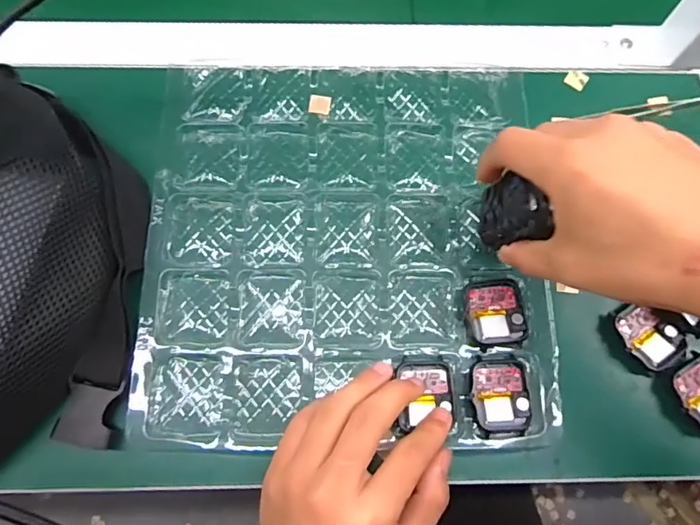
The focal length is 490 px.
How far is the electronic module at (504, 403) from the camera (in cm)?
30.7
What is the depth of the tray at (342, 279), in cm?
33.7
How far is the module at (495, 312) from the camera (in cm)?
32.1
